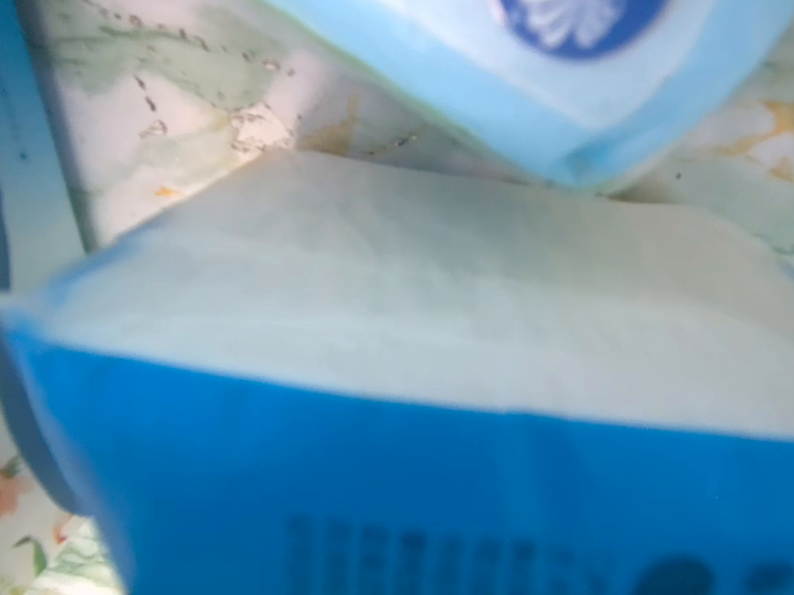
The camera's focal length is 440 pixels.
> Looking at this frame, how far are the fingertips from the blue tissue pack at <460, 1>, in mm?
Around 92mm.
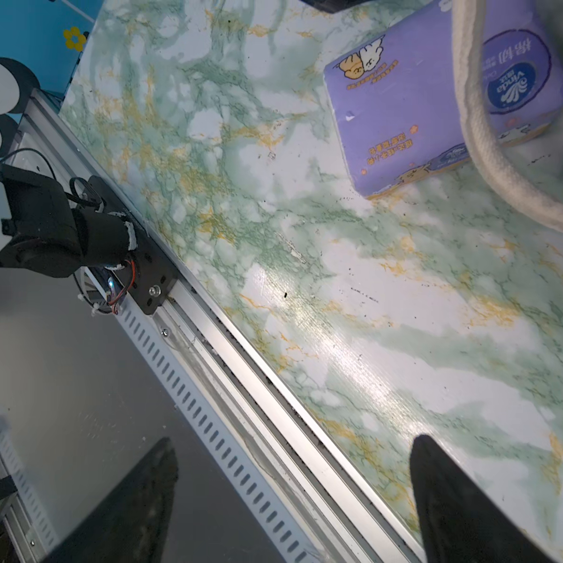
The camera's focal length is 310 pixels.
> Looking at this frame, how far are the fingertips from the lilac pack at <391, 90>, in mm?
Around 230mm.
